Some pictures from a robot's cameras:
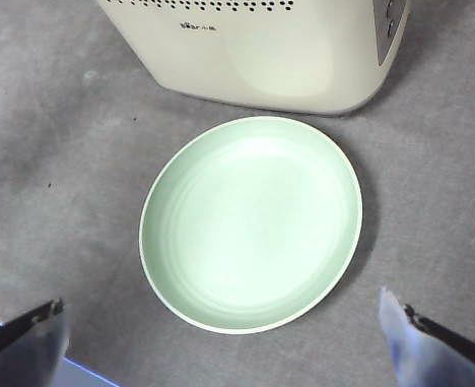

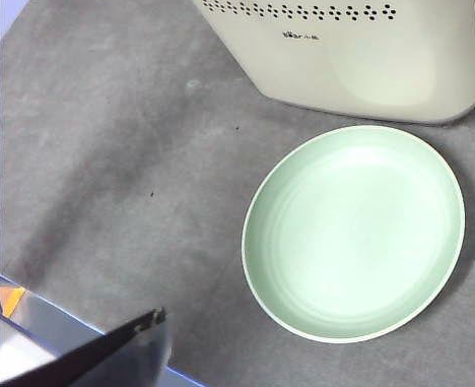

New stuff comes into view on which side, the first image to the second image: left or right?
left
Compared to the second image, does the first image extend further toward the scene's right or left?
right
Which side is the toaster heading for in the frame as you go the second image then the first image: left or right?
left
